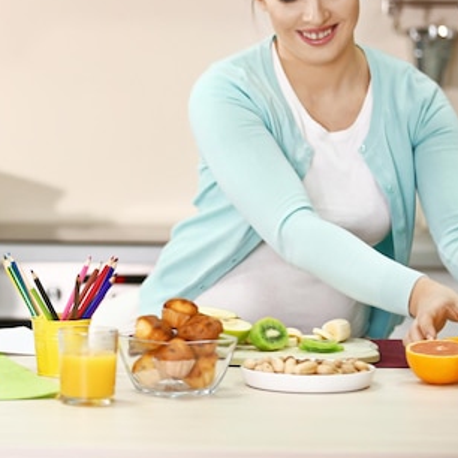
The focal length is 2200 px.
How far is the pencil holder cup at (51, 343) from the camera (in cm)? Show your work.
Edges: (56, 320), (56, 377)
Actual size across the line of sight ≈ 8.7 cm
Size in pixels = 377 - 320 = 57 px
Depth = focal length * actual size / size in pixels = 2200 * 8.7 / 57 = 335.8 cm
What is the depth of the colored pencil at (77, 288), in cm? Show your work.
Edges: (89, 256), (66, 320)
Actual size across the line of sight ≈ 10.4 cm
Size in pixels = sqrt((89 - 66)^2 + (320 - 256)^2) = 68 px
Depth = focal length * actual size / size in pixels = 2200 * 10.4 / 68 = 336.5 cm
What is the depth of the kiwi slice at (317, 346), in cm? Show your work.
Edges: (298, 344), (343, 349)
Actual size across the line of sight ≈ 7.2 cm
Size in pixels = sqrt((343 - 298)^2 + (349 - 344)^2) = 45 px
Depth = focal length * actual size / size in pixels = 2200 * 7.2 / 45 = 352.0 cm
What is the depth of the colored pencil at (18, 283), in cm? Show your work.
Edges: (4, 255), (36, 317)
Actual size across the line of sight ≈ 10.6 cm
Size in pixels = sqrt((36 - 4)^2 + (317 - 255)^2) = 70 px
Depth = focal length * actual size / size in pixels = 2200 * 10.6 / 70 = 333.1 cm
